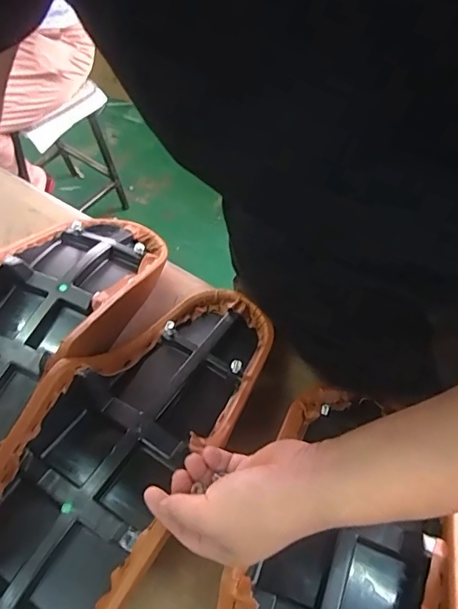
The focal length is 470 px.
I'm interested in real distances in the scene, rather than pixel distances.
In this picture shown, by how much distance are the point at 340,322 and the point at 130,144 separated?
6.193 feet

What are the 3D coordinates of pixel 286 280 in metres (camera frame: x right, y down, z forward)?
(0.061, -0.025, 0.511)

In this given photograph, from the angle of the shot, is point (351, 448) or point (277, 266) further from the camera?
point (277, 266)

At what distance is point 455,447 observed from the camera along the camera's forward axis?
27.2 cm

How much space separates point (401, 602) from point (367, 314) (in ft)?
0.856

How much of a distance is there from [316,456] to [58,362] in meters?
0.274

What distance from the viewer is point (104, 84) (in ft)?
4.625

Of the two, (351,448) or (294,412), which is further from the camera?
(294,412)

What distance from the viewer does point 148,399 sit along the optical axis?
504mm

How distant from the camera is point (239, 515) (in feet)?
0.977

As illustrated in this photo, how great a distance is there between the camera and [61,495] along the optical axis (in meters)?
0.440

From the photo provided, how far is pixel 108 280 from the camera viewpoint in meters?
0.627

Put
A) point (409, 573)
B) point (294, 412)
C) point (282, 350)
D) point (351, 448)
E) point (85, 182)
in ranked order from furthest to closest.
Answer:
point (85, 182) > point (282, 350) > point (294, 412) > point (409, 573) > point (351, 448)

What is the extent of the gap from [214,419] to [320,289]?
0.182 meters

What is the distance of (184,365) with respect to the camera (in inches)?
21.17

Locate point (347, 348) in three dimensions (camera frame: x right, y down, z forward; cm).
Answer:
(11.6, 4.4, 46.9)

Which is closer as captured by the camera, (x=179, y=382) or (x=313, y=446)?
(x=313, y=446)

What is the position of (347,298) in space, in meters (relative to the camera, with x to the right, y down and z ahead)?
(0.118, -0.006, 0.480)

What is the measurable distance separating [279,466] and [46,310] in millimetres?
366

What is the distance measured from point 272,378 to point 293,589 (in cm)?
23.2

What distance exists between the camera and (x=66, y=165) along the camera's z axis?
1.941 meters

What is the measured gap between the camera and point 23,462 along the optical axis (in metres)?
0.427

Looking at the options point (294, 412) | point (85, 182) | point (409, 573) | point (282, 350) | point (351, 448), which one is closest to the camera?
point (351, 448)
